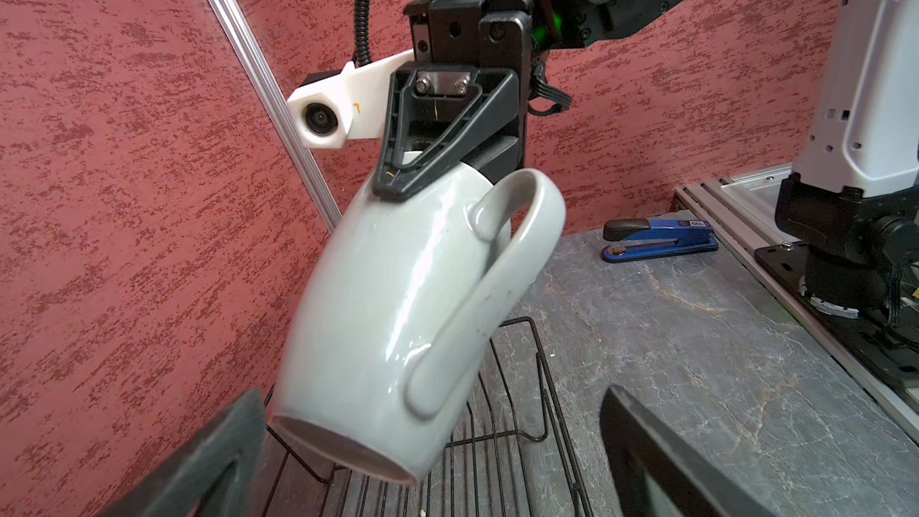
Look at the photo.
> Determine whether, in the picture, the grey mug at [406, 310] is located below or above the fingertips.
Above.
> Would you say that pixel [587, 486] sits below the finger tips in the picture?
Yes.
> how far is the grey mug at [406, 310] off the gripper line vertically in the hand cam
1.5 cm up.
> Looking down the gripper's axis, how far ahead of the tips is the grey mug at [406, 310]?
1.9 cm.
